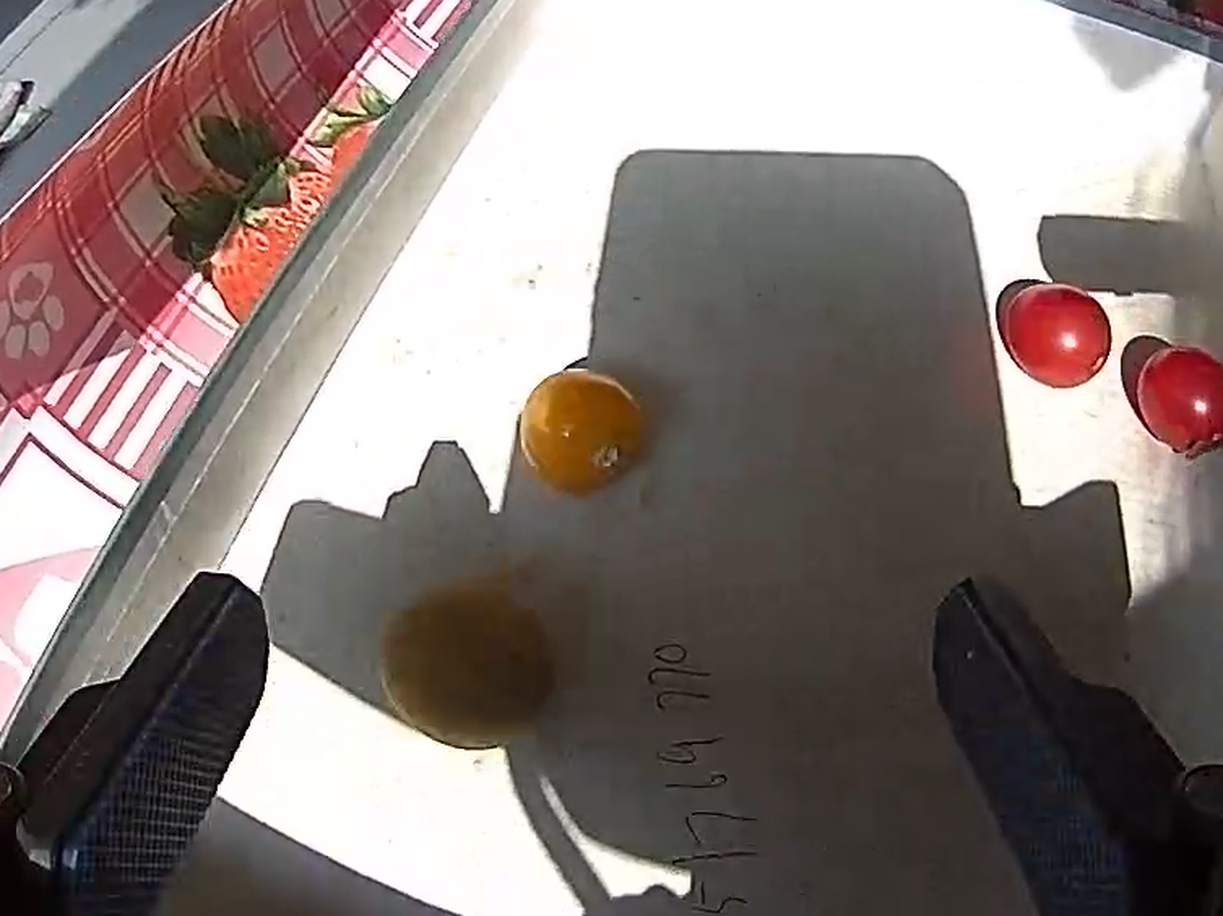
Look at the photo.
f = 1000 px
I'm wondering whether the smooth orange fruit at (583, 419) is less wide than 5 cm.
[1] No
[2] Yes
[2] Yes
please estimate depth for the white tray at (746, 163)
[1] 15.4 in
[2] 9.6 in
[2] 9.6 in
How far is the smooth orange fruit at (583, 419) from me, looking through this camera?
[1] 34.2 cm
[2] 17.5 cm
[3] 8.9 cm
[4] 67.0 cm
[2] 17.5 cm
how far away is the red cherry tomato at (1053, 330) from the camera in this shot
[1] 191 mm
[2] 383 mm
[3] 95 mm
[1] 191 mm
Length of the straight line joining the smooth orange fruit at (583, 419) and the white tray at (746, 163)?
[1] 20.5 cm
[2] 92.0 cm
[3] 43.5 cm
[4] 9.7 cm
[4] 9.7 cm
